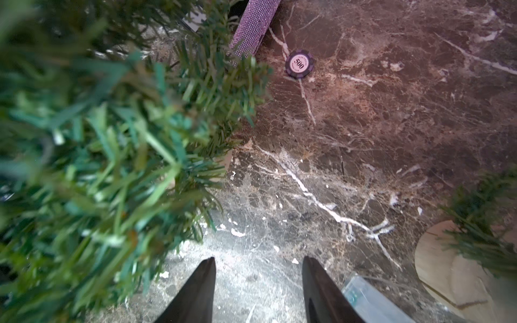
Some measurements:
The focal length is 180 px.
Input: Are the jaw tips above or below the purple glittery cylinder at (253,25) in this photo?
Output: below
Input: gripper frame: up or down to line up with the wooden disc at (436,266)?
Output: down
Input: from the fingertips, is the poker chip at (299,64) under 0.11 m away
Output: nope
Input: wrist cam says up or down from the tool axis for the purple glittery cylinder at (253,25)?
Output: up
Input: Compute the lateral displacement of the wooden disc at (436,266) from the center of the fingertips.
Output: right by 0.186 m
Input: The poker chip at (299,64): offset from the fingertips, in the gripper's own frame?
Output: right by 0.061 m; up by 0.093 m; forward by 0.238 m
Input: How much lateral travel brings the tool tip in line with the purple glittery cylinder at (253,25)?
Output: left by 0.006 m
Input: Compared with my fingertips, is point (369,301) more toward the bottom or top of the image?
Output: bottom
